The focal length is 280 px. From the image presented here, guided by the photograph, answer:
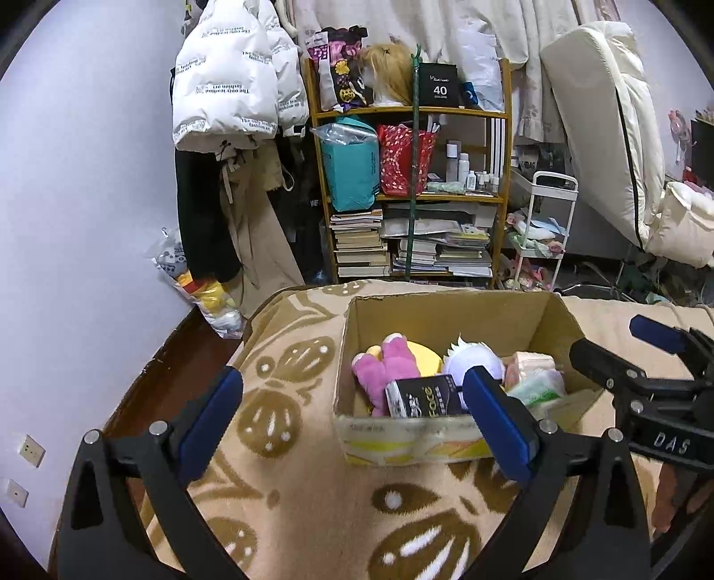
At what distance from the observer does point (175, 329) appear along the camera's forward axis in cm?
98.0

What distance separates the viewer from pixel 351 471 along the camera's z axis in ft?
0.77

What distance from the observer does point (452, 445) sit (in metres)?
0.19

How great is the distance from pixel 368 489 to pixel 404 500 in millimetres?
36

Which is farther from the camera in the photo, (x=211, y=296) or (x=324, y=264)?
(x=324, y=264)

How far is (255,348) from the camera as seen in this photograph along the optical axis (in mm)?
422

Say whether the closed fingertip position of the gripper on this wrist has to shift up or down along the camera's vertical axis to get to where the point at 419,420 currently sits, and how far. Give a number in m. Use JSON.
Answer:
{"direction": "down", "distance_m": 0.052}

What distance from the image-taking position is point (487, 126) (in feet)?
2.98

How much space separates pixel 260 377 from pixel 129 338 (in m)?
0.78

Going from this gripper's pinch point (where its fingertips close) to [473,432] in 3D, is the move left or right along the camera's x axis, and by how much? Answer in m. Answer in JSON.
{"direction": "right", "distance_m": 0.092}

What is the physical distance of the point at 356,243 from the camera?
1.03 metres

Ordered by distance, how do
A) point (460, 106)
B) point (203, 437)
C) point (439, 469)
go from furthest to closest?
point (460, 106)
point (439, 469)
point (203, 437)

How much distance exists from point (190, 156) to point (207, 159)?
0.194 ft

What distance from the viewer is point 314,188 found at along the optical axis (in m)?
1.02

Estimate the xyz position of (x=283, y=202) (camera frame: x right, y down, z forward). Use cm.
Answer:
(-27.3, -34.3, 101.2)

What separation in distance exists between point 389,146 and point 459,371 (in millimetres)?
822

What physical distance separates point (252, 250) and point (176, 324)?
0.47m

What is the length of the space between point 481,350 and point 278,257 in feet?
2.90

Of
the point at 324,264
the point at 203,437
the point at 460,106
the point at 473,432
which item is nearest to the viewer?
the point at 203,437

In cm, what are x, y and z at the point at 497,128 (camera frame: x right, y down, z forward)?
(58.0, -65.1, 85.3)

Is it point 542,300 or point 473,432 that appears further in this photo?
point 542,300

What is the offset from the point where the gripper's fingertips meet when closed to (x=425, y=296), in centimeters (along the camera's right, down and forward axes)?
(7.5, -2.9, 14.7)

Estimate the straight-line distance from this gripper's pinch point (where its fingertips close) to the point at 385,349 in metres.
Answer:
0.13

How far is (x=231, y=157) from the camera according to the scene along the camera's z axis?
74.3cm

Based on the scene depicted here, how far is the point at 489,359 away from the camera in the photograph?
0.768ft

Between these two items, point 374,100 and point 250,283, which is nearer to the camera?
point 374,100

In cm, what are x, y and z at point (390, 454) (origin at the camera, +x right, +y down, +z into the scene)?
(3.3, 14.4, 20.9)
